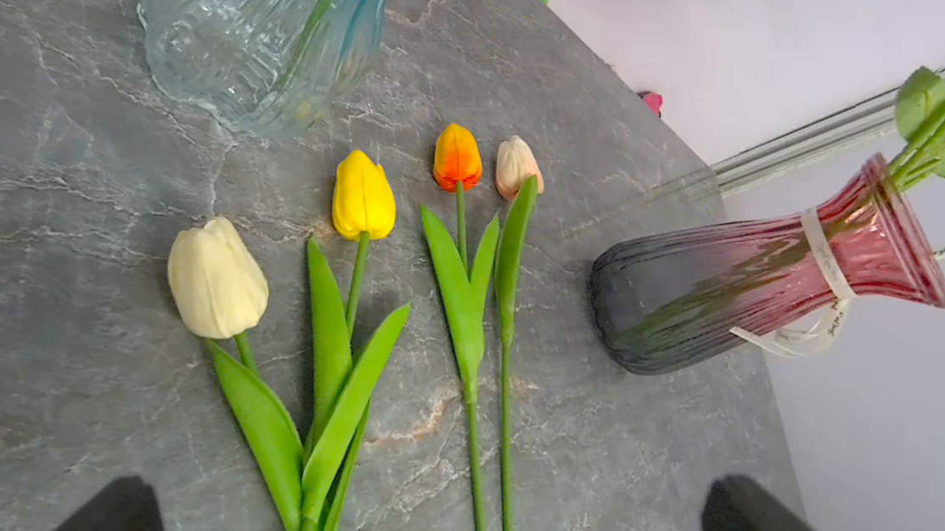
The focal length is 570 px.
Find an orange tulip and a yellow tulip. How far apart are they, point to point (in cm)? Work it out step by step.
Orange tulip: at (456, 166), depth ≈ 37.3 cm
Yellow tulip: at (366, 205), depth ≈ 29.8 cm
Offset in the image plane ≈ 5.6 cm
Depth offset = 37.3 - 29.8 = 7.5 cm
Total distance = sqrt(offset in the image plane^2 + depth offset^2) = sqrt(5.6^2 + 7.5^2) = 9.4 cm
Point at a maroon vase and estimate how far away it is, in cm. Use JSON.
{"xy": [694, 283], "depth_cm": 42.9}
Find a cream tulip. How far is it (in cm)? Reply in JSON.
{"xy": [513, 163], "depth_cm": 42.6}
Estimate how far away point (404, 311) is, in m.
0.303
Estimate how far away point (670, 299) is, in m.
0.437
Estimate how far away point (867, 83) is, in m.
0.766
